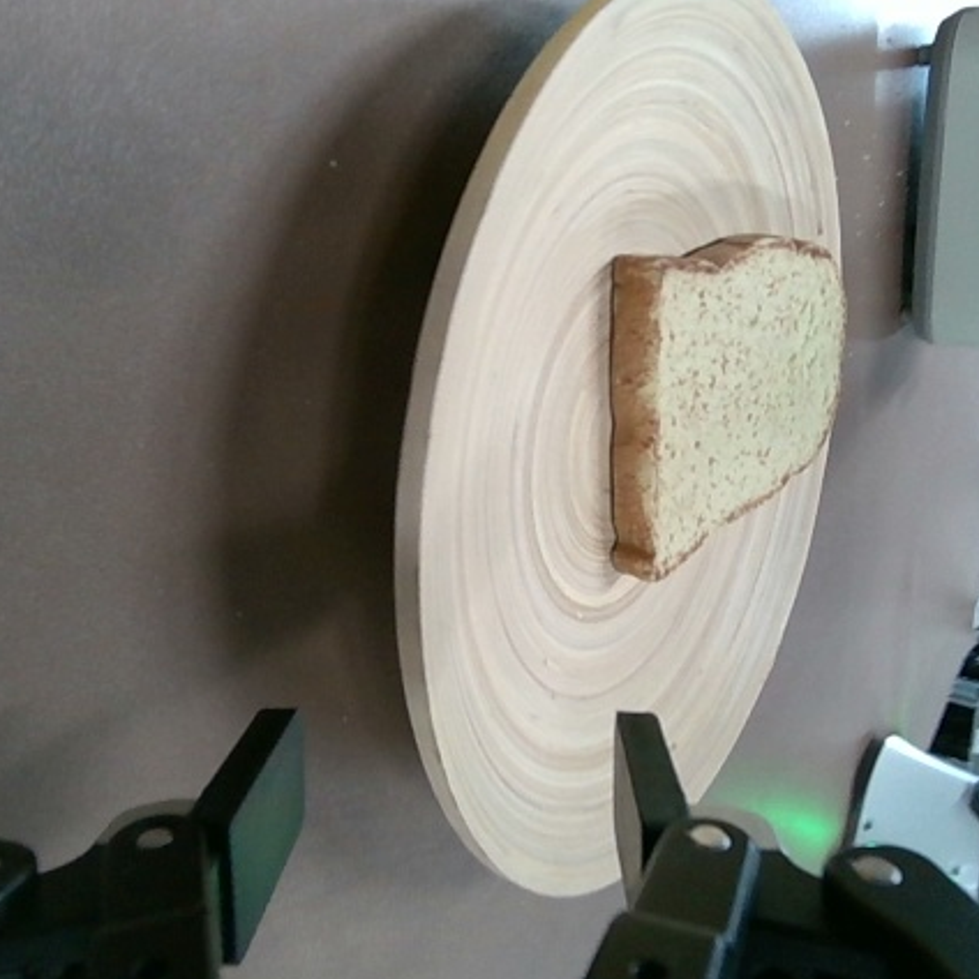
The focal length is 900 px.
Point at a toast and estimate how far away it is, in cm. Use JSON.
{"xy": [735, 395], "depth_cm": 34.2}
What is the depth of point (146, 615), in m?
0.192
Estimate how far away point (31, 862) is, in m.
0.108
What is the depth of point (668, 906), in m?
0.098
